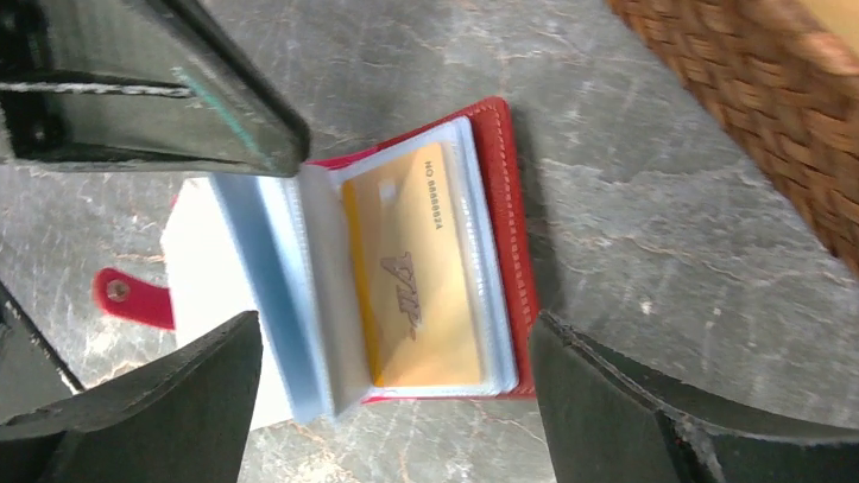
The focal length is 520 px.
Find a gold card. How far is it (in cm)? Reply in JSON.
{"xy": [397, 202], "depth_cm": 19.3}
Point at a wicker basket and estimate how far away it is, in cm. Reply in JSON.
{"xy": [793, 94], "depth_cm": 10.5}
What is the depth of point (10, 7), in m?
0.133
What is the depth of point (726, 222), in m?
0.159
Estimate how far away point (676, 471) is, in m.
0.070
